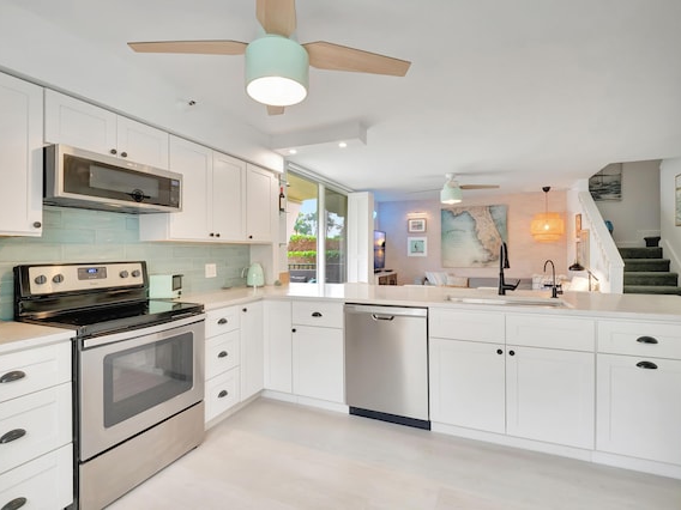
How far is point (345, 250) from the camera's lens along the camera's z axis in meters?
6.31

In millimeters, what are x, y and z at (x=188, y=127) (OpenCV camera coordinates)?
(-1057, -888, 2514)

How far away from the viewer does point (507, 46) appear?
1.95 meters

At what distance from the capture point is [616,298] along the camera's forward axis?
2587 mm

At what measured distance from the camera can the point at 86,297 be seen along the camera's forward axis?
6.93 ft

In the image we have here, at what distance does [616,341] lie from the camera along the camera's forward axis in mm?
2070

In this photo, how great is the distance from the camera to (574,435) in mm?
2150

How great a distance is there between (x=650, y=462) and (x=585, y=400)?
0.42 meters

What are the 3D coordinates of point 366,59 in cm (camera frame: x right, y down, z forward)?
(11, -86, 162)

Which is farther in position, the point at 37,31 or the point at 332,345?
the point at 332,345

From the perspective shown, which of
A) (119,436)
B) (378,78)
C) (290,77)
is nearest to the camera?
(290,77)

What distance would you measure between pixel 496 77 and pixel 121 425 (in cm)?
285

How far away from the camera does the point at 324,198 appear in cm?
536

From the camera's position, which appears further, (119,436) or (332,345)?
(332,345)

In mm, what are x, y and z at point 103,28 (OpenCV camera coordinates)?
(-1154, -1106, 1746)

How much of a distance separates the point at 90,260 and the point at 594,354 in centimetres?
300

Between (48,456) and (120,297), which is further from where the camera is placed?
(120,297)

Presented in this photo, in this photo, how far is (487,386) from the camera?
2.34 meters

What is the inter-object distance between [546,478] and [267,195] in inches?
115

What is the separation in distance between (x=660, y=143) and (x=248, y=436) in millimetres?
4575

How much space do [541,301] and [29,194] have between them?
3.00 metres

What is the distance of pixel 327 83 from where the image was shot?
2348mm

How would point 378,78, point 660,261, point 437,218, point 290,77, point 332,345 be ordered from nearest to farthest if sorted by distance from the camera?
point 290,77 < point 378,78 < point 332,345 < point 660,261 < point 437,218
